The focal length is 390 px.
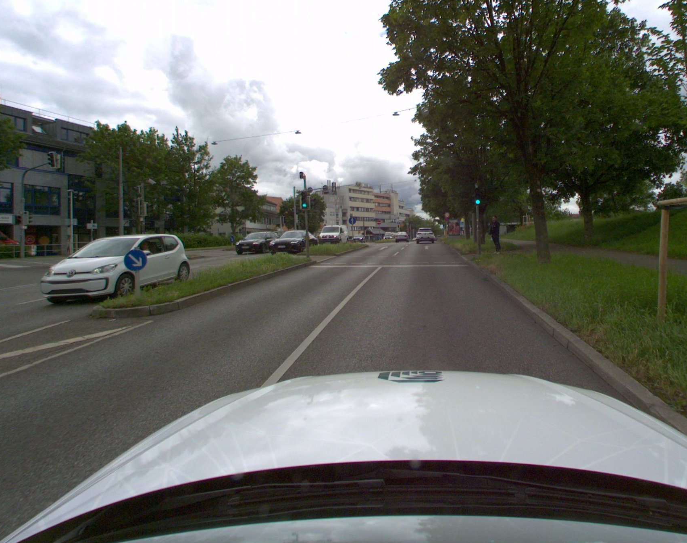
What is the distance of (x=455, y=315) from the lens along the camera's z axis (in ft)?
20.9

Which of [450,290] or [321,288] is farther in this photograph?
[321,288]

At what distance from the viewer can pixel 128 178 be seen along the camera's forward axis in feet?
142

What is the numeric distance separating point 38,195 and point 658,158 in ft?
173

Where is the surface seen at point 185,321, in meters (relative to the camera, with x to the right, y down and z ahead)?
(-2.52, 0.77, 7.13)

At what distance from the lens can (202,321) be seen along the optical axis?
278 inches

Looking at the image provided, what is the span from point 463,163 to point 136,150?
1604 inches

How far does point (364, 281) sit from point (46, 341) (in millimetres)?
6483

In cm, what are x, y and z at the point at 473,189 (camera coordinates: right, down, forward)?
(782, -474, 2192)

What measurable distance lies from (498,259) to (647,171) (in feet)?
28.7

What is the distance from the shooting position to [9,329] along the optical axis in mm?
7346

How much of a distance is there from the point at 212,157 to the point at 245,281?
45612 millimetres

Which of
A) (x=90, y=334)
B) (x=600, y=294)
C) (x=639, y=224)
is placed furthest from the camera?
(x=639, y=224)

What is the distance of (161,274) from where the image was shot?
36.8 ft

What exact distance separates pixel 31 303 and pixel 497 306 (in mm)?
10576

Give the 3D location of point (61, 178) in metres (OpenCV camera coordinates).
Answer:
(-27.36, -9.38, 42.84)

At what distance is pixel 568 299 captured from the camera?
5.61 meters

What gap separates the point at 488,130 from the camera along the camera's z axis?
11837 millimetres

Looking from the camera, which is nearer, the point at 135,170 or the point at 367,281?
the point at 367,281

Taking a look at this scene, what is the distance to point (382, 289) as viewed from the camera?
9.44 meters

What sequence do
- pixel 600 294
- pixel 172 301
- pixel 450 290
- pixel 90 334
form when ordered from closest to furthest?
1. pixel 600 294
2. pixel 90 334
3. pixel 172 301
4. pixel 450 290

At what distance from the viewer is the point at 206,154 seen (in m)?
51.8

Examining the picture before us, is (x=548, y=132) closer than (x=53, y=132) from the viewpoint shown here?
Yes
